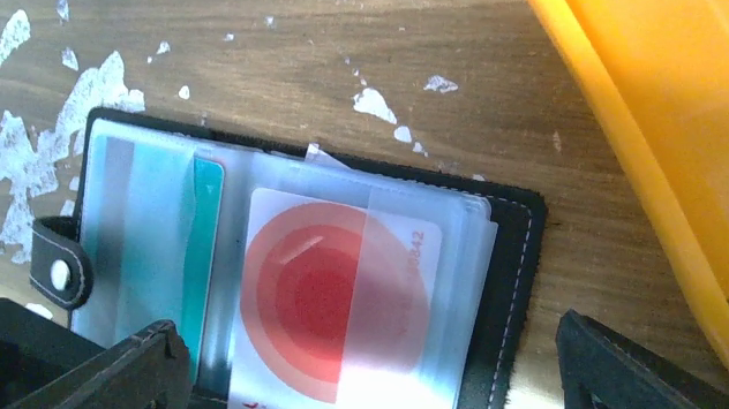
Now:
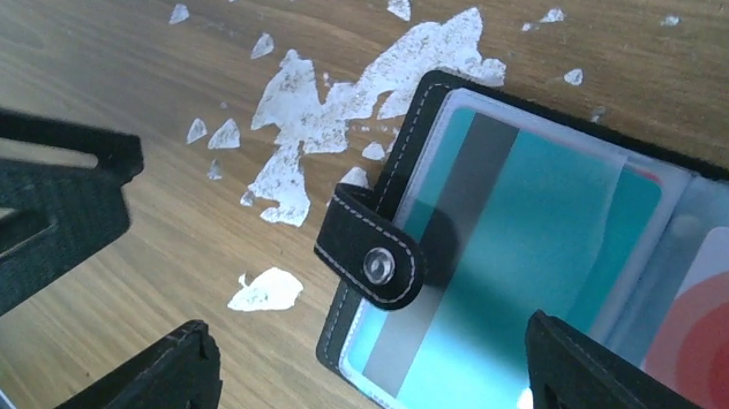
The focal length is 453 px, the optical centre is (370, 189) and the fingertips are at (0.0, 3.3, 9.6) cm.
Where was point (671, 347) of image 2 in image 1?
[251, 286]
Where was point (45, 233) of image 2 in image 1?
out of view
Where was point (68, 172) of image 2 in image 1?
out of view
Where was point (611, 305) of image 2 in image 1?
[206, 268]
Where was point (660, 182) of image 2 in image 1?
[222, 163]
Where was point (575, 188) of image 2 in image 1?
[171, 182]
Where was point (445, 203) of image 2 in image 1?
[104, 213]
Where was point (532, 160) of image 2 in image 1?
[145, 166]
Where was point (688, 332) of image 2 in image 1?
[257, 273]
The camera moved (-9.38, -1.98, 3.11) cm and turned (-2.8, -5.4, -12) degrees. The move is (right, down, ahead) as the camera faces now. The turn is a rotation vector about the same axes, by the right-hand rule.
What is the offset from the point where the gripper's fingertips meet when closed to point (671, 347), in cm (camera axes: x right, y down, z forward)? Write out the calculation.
In image 1: (251, 286)
Lens distortion: small
Corrected for the turn = (251, 286) rotated by (2.8, 5.4, 12) degrees = (281, 240)
Disparity in x = 281 − 671 = -390 px
Pixels from centre = 281 − 370 = -89 px
Depth = (focal length × move right − pixels from centre × move ahead) / disparity = (453 × (-9.38) − (-89) × 3.11) / (-390) = (-4249.14 − (-276.79)) / (-390) = -3972.35 / (-390) = 10.2 cm
Right of the camera = (x − centre x) × depth / focal length = (671 − 370) × 10.2 / 453 = 6.8 cm
Down from the camera = (y − centre y) × depth / focal length = (347 − 189) × 10.2 / 453 = 3.6 cm
Offset = (right, down, depth) − fingertips = (6.8, 3.6, 10.2) − (0.0, 3.3, 9.6) = (6.8, 0.3, 0.6) cm
Between the fingers? no
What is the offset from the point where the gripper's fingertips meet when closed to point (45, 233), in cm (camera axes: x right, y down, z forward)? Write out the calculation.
In image 1: out of view, so can't triangulate
Estimated depth ≈ 10.0 cm
Right of the camera ≈ -7.3 cm
Down from the camera ≈ 1.0 cm
Offset = (right, down, depth) − fingertips = (-7.3, 1.0, 10.0) − (0.0, 3.3, 9.6) = (-7.3, -2.3, 0.4) cm
Between the fingers? no
